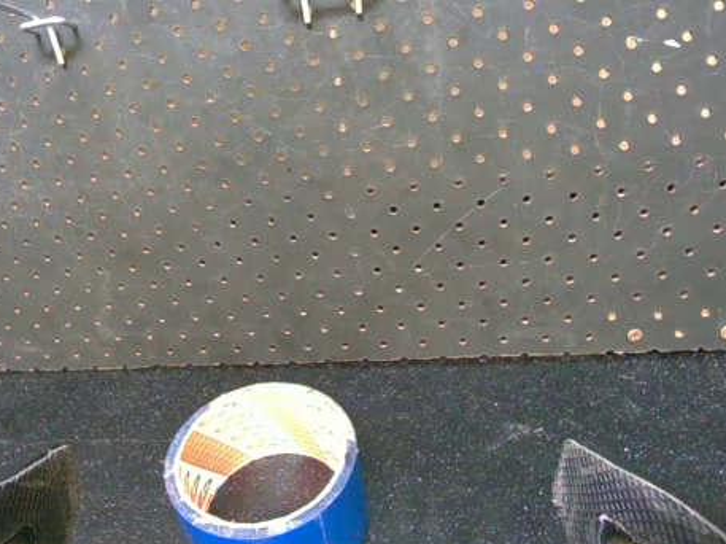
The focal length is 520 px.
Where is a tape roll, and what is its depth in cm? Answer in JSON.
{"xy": [261, 463], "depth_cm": 29.6}
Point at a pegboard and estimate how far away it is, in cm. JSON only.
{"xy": [426, 180], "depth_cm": 30.1}
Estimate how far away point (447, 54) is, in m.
0.27
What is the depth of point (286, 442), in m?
0.30
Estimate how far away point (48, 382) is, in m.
0.40
